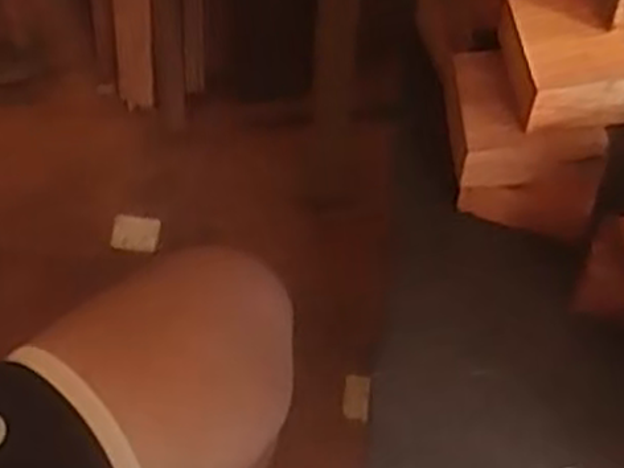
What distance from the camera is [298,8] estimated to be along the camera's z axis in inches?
58.70

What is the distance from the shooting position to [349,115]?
1.45m

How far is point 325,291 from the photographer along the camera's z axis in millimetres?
1399

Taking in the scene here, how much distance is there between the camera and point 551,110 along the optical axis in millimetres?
411

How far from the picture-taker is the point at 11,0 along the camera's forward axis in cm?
163.7

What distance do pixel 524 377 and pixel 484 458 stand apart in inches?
1.55

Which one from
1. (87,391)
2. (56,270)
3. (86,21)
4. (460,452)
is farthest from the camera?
(86,21)

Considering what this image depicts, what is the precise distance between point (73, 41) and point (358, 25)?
54.7cm

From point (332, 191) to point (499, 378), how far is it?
1.03 meters

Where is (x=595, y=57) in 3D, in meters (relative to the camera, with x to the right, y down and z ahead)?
(0.115, -0.071, 0.411)

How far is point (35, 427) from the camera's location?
24.46 inches

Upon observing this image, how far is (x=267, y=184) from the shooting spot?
146.5cm

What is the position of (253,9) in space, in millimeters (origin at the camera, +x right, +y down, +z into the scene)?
(-91, -340, 1512)

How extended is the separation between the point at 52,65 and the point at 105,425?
1.17 meters

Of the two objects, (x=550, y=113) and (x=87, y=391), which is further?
(x=87, y=391)

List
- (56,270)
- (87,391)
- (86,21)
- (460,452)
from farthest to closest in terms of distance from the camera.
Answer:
(86,21) → (56,270) → (87,391) → (460,452)

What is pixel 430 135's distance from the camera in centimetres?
139.2

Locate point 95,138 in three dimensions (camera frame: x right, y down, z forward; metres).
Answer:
(-0.351, -0.155, 1.573)

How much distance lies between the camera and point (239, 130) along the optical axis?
154.7 centimetres

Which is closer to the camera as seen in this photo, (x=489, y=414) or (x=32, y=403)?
(x=489, y=414)

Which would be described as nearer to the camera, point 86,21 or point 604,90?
point 604,90

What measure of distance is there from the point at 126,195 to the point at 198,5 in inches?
12.32

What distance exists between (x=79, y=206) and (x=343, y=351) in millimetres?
463
